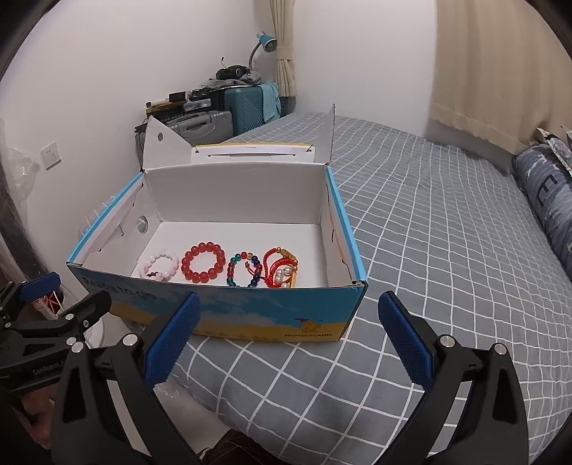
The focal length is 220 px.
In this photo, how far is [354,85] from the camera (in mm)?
1030

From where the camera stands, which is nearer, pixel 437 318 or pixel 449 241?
pixel 437 318

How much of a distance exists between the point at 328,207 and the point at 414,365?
0.270 metres

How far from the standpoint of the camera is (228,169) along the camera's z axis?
340 millimetres

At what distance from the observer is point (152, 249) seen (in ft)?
1.131

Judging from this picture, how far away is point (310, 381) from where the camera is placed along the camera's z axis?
19.8 centimetres

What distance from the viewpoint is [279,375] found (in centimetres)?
20.4

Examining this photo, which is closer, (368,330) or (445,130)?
(368,330)

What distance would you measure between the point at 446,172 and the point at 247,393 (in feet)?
3.264

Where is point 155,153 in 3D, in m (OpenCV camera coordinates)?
(-0.278, -0.163, 0.365)

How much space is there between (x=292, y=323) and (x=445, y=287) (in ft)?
0.869

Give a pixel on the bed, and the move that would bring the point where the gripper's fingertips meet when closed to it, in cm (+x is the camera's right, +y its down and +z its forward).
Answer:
(447, 221), offset (39.3, -6.6, 33.3)

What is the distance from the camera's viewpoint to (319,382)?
0.197 m

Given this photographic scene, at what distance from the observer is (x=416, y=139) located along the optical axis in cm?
96.2

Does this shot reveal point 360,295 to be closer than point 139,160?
Yes

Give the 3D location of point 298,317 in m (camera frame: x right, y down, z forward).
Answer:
(0.006, 0.078, 0.195)

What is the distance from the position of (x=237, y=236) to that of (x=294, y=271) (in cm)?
13.0

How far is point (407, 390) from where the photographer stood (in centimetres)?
17.4
